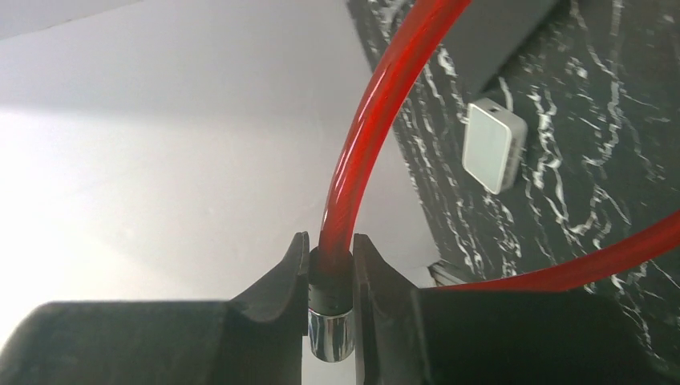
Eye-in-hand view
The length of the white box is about 11.0 cm.
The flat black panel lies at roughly 33.8 cm from the camera.
